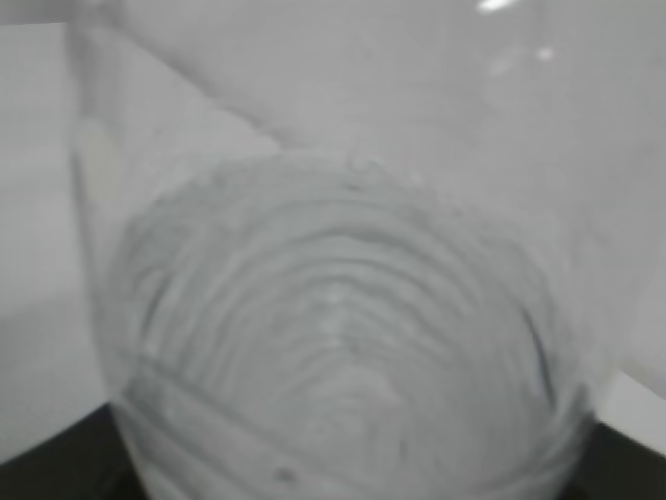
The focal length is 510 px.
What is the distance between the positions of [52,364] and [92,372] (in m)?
0.021

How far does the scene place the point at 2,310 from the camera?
300mm

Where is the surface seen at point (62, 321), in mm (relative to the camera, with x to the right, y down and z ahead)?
(-162, 54, 305)

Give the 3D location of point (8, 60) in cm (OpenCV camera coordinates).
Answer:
(-36.6, -19.0, 57.6)

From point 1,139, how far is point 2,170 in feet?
0.177

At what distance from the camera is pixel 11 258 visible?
0.335 meters

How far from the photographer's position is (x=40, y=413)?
262 mm

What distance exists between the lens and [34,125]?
47.3cm

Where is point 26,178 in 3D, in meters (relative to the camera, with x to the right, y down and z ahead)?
(-0.244, -0.041, 0.407)

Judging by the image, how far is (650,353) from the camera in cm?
38.4

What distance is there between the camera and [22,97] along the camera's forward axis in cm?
51.2

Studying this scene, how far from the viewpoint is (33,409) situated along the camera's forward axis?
0.262 meters

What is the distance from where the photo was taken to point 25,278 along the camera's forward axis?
1.063 feet

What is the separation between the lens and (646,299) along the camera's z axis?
38.0cm
